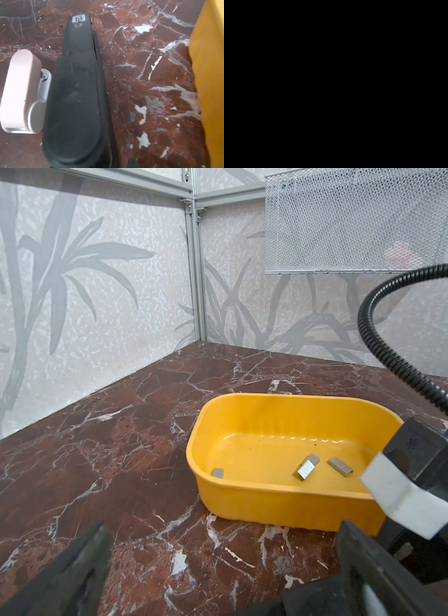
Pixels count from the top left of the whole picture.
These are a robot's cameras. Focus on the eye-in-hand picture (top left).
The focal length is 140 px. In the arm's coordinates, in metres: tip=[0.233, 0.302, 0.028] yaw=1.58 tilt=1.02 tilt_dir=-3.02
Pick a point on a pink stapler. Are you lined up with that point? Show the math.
Pink stapler: pixel (21, 91)
Where the gripper would land, going straight down: (96, 166)
Error right in the picture ≈ -0.053 m
Error up in the picture ≈ 0.048 m
Picture right, in the arm's axes = (cos(yaw), sin(yaw)) = (cos(1.58), sin(1.58)) = (-0.009, 1.000)
Picture up, in the arm's axes = (-sin(yaw), cos(yaw)) = (-1.000, -0.009)
Move = error right × picture right + error up × picture up = -0.053 × (-0.009, 1.000) + 0.048 × (-1.000, -0.009) = (-0.048, -0.053) m
Goal = tip + move = (0.233, 0.302) + (-0.048, -0.053) = (0.185, 0.249) m
Length of the move = √((-0.048)² + (-0.053)²) = 0.072 m
Lined up (within 0.02 m)? 0.072 ≥ 0.02, so no
